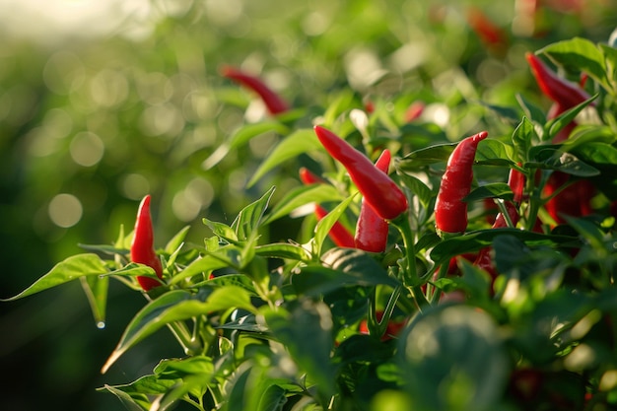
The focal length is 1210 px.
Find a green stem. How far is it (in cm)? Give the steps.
Location: (410, 261)
Endpoints: (401, 214), (420, 309)
Span in pixels = √((420 − 401)² + (309 − 214)²) = 97 px
True span ≈ 4.7 cm
Depth = focal length × true span ÷ span in pixels = 1210 × 4.7 ÷ 97 = 58.6 cm
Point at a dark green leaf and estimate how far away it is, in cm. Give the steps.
Location: (307, 339)
Endpoints: (291, 308), (333, 391)
Span in pixels = √((333 − 291)² + (391 − 308)²) = 93 px
True span ≈ 3.8 cm
Depth = focal length × true span ÷ span in pixels = 1210 × 3.8 ÷ 93 = 49.4 cm
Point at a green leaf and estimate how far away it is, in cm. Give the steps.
Location: (174, 313)
Endpoints: (102, 371), (243, 290)
Span in pixels = √((243 − 102)² + (371 − 290)²) = 163 px
True span ≈ 7.2 cm
Depth = focal length × true span ÷ span in pixels = 1210 × 7.2 ÷ 163 = 53.4 cm
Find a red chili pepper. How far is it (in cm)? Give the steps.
Location: (456, 186)
Endpoints: (445, 232), (469, 137)
Span in pixels = √((469 − 445)² + (232 − 137)²) = 98 px
True span ≈ 4.9 cm
Depth = focal length × true span ÷ span in pixels = 1210 × 4.9 ÷ 98 = 60.5 cm
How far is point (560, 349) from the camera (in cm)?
54.7
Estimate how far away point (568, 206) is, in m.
0.680
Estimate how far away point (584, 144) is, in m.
0.632
